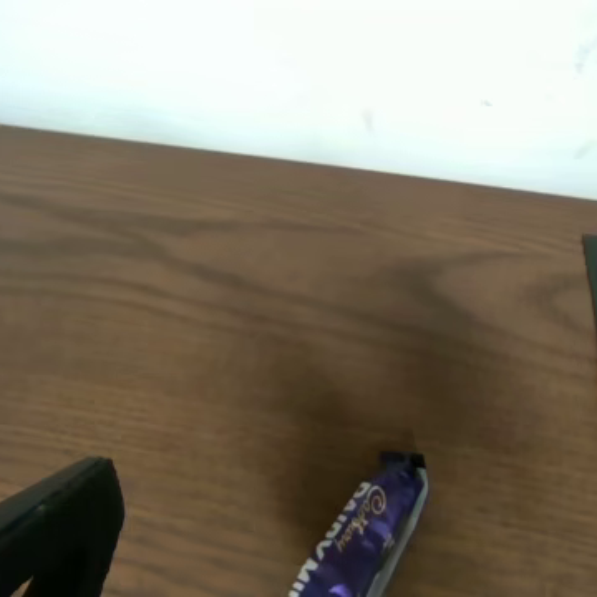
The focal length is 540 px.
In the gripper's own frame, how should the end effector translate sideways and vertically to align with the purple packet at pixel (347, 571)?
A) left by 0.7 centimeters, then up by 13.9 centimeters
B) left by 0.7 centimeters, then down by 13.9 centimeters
B)
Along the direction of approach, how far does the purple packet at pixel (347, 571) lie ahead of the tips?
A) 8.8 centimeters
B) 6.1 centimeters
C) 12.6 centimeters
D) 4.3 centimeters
A)
